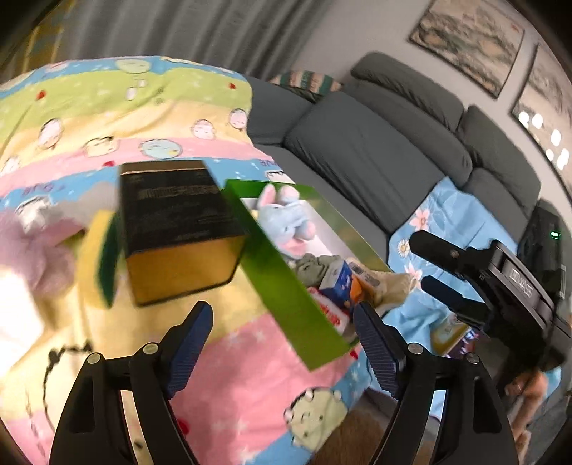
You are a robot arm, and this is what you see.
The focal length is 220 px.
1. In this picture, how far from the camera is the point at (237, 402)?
16.8 cm
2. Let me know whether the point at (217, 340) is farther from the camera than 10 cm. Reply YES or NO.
YES
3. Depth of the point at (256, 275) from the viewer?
26.8 cm
